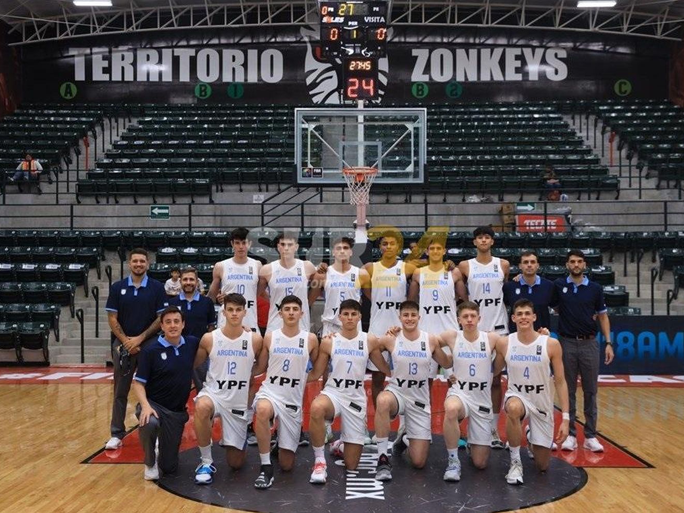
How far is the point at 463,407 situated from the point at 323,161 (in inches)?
327

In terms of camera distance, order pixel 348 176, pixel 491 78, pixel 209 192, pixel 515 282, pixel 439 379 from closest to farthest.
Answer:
pixel 515 282 → pixel 439 379 → pixel 348 176 → pixel 209 192 → pixel 491 78

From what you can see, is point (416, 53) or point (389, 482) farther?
point (416, 53)

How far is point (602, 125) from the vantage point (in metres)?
23.3

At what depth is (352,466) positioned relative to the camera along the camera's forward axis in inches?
240

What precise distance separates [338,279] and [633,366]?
6.36 m

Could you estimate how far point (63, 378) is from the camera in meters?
11.2

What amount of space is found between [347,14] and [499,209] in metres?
5.64

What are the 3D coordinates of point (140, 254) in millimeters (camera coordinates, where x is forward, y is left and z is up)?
(6952, 1828, 16)

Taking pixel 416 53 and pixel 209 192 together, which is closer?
pixel 209 192

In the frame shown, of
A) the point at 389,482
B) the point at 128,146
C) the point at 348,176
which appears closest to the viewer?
the point at 389,482

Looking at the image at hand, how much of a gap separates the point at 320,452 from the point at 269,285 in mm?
2087

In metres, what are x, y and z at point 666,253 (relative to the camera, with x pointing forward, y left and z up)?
(14.50, -6.17, 0.05)

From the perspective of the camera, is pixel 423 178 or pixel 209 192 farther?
pixel 209 192

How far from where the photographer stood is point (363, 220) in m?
12.5

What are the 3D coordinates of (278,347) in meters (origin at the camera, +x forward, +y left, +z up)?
(6.26, 0.52, -0.74)

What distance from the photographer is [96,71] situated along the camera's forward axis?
87.8 ft

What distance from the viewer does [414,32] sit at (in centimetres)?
2639

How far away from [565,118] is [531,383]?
20.0 m

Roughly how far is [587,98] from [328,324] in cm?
2168

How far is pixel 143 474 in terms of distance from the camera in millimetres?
6095

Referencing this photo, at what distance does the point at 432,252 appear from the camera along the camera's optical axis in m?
7.27

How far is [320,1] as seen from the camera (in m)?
14.7
